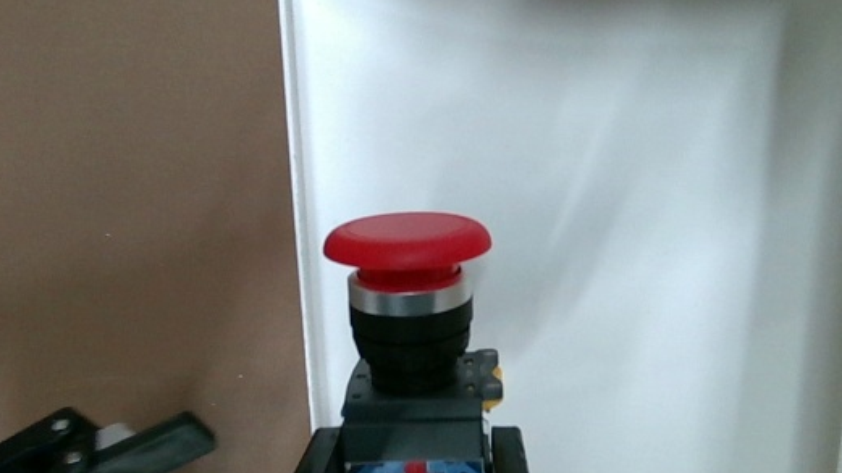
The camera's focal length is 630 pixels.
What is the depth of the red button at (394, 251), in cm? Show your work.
Real size ≈ 3.9 cm
Endpoints: (324, 251), (485, 251)
Size in the image = 485 − 324 = 161 px
Distance from the camera = focal length × real size ÷ size in the image = 630 × 3.9 ÷ 161 = 15.3 cm
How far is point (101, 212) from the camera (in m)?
0.34
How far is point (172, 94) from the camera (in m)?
0.33
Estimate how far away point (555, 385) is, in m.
0.22
